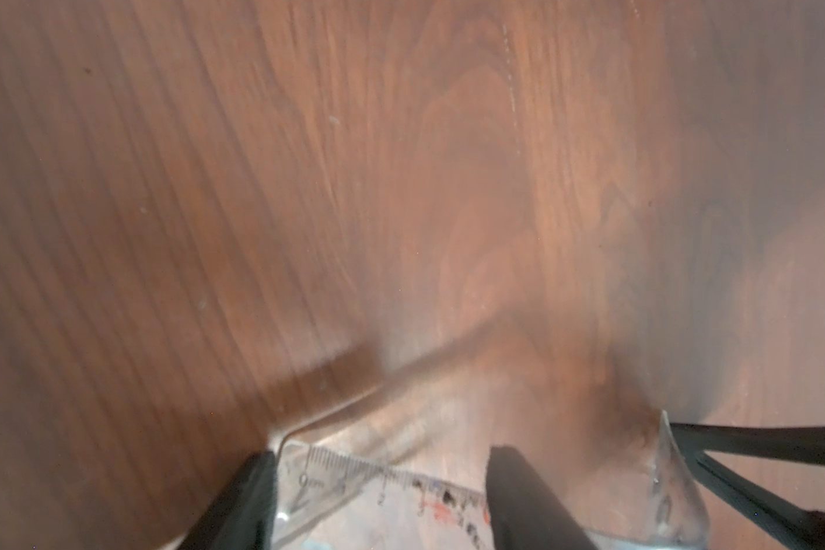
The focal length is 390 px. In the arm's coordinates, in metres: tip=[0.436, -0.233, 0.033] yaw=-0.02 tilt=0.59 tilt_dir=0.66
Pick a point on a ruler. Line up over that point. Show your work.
Ruler: at (365, 520)
Where the gripper would land: (360, 420)
Error right in the image ≈ 0.000 m
Error up in the image ≈ -0.026 m
Image right, in the arm's axes = (cos(yaw), sin(yaw)) = (cos(-0.02), sin(-0.02)) = (1.000, -0.020)
Image up, in the arm's axes = (-sin(yaw), cos(yaw)) = (0.020, 1.000)
Move = error right × image right + error up × image up = 0.000 × (1.000, -0.020) + (-0.026) × (0.020, 1.000) = (-0.001, -0.026) m
New position = tip + move = (0.436, -0.233) + (-0.001, -0.026) = (0.435, -0.259) m
Length of the move = √((-0.001)² + (-0.026)²) = 0.026 m
Lined up to begin with (within 0.02 m)? 0.026 ≥ 0.02, so no
